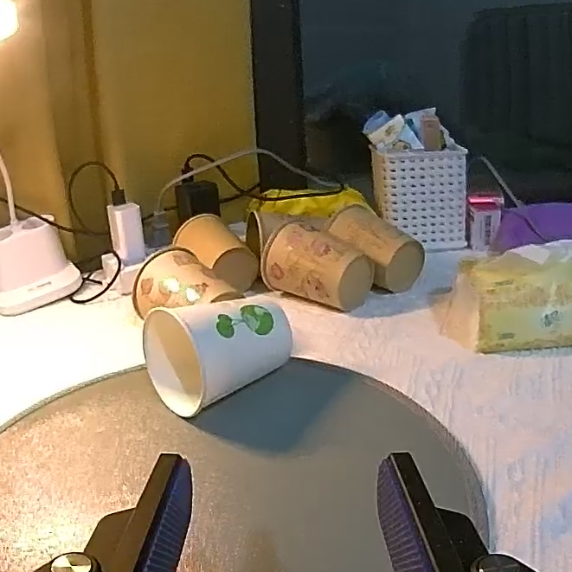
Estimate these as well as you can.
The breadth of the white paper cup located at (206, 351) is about 0.058 metres.
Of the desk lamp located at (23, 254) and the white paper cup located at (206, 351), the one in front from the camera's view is the white paper cup.
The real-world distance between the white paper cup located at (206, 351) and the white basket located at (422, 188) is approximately 0.353 metres.
